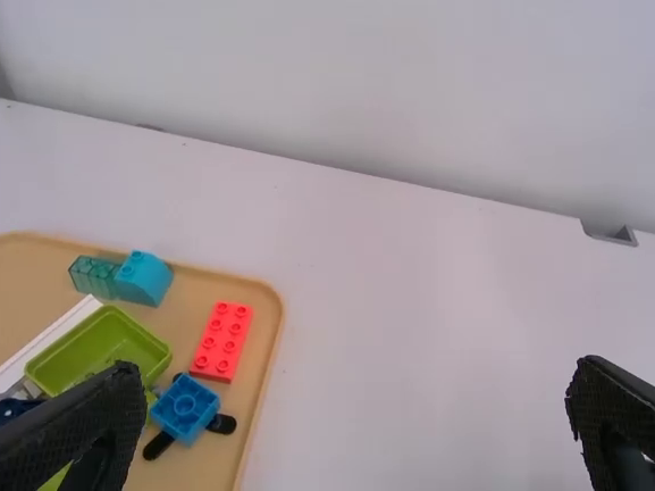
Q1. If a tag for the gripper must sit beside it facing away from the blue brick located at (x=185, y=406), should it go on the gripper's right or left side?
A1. right

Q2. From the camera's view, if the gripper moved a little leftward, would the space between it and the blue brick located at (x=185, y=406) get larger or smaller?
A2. smaller

